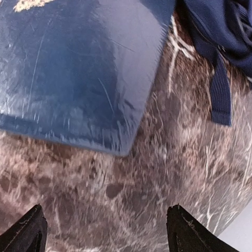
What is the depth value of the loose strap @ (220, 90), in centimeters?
16.0
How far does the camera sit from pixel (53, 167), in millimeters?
116
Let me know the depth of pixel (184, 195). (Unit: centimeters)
19.8
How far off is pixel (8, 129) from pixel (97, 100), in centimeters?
5.1
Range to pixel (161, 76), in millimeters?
142
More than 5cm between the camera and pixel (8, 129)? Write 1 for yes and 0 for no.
1
